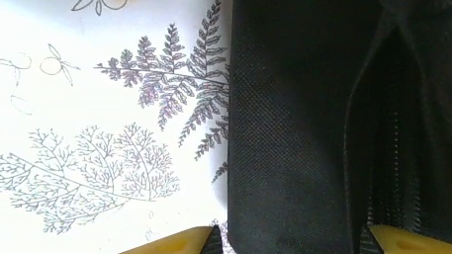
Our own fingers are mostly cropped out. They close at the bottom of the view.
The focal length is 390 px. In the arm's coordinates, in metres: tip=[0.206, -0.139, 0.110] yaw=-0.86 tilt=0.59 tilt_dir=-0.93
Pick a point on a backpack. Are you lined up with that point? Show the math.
Backpack: pixel (301, 111)
Spot straight below the gripper: (163, 96)
Offset right in the image ≈ 0.021 m
Offset up in the image ≈ 0.018 m, after correcting for the viewing angle (in raw pixels, the point is below the landing spot)
Image right, in the arm's axes = (cos(yaw), sin(yaw)) = (cos(-0.86), sin(-0.86)) = (0.652, -0.758)
Image up, in the arm's axes = (-sin(yaw), cos(yaw)) = (0.758, 0.652)
Move = offset right × image right + offset up × image up = 0.021 × (0.652, -0.758) + 0.018 × (0.758, 0.652) = (0.027, -0.004) m
New position = tip + move = (0.206, -0.139) + (0.027, -0.004) = (0.233, -0.143) m
Length of the move = √(0.027² + (-0.004)²) = 0.027 m
Lined up (within 0.02 m)? 0.027 ≥ 0.02, so no
